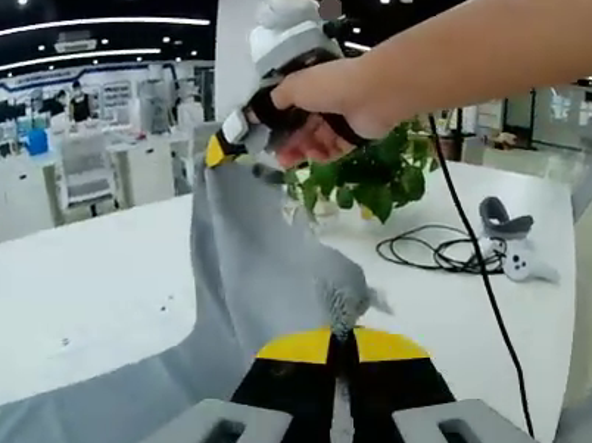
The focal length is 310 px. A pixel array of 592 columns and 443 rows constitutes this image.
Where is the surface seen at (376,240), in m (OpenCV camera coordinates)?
(0.199, 0.050, 0.766)

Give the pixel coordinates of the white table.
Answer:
(56, 299)

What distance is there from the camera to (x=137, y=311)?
0.506m

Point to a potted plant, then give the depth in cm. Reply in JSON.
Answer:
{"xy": [374, 174], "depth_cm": 70.4}

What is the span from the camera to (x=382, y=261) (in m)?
0.671

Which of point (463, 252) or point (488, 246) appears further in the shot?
point (463, 252)

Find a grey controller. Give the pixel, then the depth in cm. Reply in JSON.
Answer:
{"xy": [511, 240], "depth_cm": 67.5}

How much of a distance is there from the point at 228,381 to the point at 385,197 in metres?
0.504

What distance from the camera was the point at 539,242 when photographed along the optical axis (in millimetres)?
674

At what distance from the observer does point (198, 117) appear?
308.4 cm

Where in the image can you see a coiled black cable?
[445, 252]

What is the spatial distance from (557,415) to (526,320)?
0.722ft

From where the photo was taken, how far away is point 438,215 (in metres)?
0.904

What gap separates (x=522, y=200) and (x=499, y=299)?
0.755m

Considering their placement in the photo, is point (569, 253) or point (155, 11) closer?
point (569, 253)

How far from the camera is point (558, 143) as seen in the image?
425.7 centimetres

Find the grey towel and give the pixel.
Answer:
(246, 271)

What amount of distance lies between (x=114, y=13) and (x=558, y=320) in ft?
19.348

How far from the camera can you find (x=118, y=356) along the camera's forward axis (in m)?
0.394

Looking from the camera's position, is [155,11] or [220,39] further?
[155,11]

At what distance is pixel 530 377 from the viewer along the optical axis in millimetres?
308

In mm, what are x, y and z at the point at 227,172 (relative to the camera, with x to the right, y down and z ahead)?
(-72, -48, 316)
